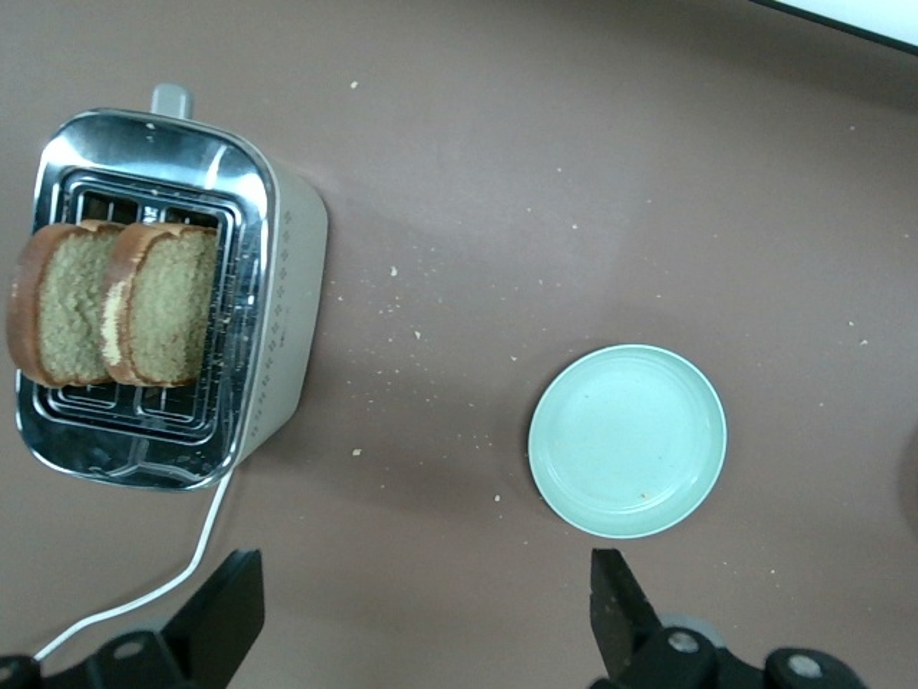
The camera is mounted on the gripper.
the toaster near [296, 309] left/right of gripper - Left
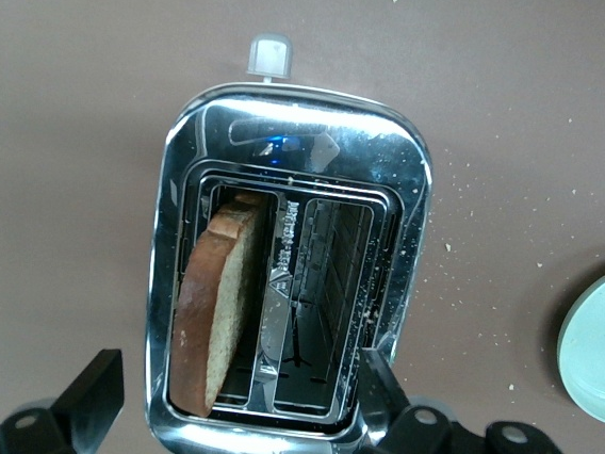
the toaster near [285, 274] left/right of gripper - Right
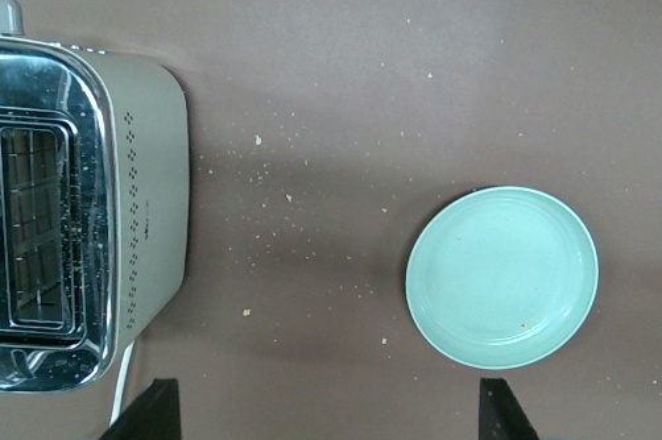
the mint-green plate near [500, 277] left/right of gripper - Right
